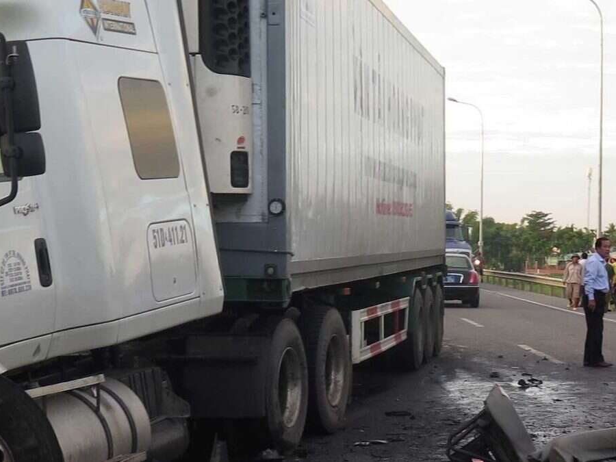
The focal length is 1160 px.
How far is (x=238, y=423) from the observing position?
8170 millimetres

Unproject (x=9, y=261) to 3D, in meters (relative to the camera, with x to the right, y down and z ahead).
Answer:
(-1.33, 0.13, 5.17)

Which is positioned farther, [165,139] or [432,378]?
[432,378]

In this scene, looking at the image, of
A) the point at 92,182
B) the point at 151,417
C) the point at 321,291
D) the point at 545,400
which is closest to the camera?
the point at 92,182

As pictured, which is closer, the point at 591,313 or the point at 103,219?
the point at 103,219

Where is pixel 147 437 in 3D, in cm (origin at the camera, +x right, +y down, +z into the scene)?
(-87, 112, 629)

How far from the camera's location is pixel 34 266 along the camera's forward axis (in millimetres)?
5346

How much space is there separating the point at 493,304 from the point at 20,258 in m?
29.8

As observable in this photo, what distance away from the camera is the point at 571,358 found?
16.4 m

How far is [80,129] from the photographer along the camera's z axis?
5.62m

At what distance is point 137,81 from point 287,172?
1.85 meters

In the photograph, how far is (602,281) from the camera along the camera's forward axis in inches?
595

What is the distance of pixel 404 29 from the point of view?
1331cm

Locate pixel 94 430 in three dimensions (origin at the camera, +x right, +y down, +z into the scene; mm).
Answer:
(-1046, 980, 5679)

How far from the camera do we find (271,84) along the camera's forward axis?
7941 mm

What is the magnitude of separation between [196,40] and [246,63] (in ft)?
1.41

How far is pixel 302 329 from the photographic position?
927 centimetres

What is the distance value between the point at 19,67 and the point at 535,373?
35.2 feet

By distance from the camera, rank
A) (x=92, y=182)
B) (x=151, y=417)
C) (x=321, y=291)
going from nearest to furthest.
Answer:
(x=92, y=182) < (x=151, y=417) < (x=321, y=291)

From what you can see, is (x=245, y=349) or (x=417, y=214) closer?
(x=245, y=349)

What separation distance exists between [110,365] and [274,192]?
1.96 m

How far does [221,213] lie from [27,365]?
2749 millimetres

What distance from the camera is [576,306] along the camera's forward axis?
105 ft
